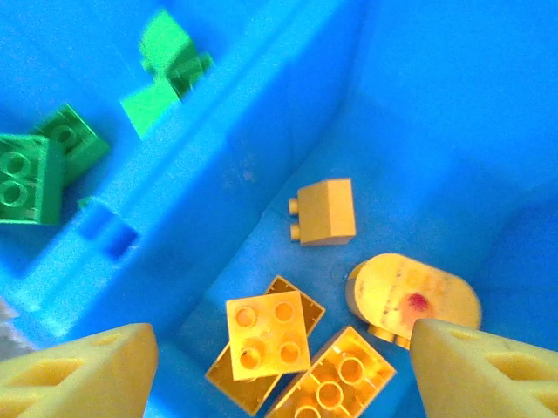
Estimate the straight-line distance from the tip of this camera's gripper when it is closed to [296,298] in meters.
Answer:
0.050

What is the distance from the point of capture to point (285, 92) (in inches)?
5.32

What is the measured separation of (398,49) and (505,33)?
55mm

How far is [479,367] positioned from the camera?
0.064 meters

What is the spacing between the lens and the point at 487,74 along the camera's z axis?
6.44 inches

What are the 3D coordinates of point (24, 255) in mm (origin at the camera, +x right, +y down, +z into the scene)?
(-128, 23, 170)

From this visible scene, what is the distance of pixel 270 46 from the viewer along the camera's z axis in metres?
0.121

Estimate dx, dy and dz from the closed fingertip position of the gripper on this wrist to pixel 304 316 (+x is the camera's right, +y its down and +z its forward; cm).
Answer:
(1.2, 2.2, 8.8)

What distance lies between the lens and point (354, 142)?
226 millimetres

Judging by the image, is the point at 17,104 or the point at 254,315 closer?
the point at 254,315

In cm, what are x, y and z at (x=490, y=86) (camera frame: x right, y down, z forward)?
(10.5, -6.1, 16.8)

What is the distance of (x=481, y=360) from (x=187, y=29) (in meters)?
0.270

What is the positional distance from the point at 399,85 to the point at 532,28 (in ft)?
0.255

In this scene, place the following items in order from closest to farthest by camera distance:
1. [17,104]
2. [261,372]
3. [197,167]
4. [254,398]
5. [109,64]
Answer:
[197,167] → [261,372] → [254,398] → [17,104] → [109,64]

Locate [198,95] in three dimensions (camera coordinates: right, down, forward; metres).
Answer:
(-0.028, -0.039, 0.115)

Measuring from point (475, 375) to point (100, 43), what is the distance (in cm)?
26.6

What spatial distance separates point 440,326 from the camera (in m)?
0.083

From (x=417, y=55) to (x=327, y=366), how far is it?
0.171 m

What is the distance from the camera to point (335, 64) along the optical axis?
0.167m

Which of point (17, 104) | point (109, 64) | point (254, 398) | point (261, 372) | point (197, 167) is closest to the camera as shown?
point (197, 167)

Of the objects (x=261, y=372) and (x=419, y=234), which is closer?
(x=261, y=372)

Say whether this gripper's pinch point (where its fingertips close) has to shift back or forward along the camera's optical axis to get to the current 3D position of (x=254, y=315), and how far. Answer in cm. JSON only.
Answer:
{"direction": "forward", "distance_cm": 4.5}

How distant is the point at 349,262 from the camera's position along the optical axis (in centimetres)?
20.6

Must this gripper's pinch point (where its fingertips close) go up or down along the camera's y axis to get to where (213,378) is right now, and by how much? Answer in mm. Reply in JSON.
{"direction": "down", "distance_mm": 51}

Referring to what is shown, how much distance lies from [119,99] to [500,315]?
10.42 inches

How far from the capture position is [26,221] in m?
0.181
